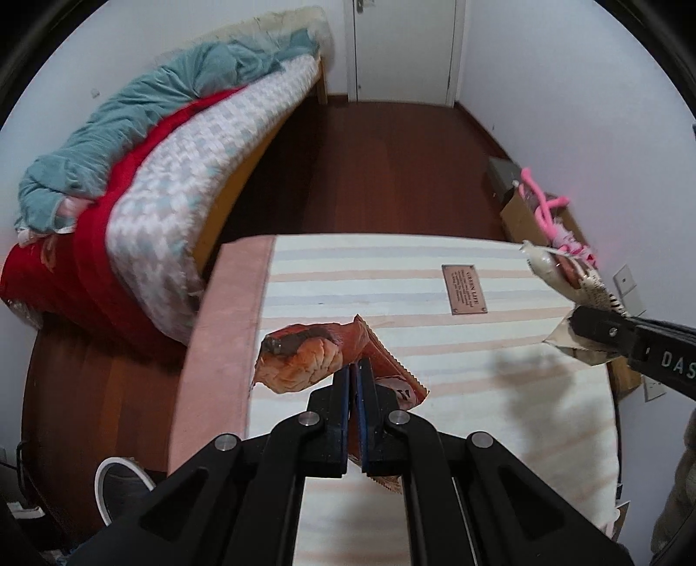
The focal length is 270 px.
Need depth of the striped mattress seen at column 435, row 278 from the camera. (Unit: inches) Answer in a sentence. The distance between the camera and the striped mattress seen at column 435, row 278 comes out to 13.1 inches.
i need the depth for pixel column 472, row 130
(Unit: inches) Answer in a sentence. Along the camera's viewing axis, pixel column 472, row 130 is 61.1 inches out.
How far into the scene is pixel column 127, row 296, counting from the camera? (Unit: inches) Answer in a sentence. In this image, the depth of pixel column 127, row 296 is roughly 17.3 inches.
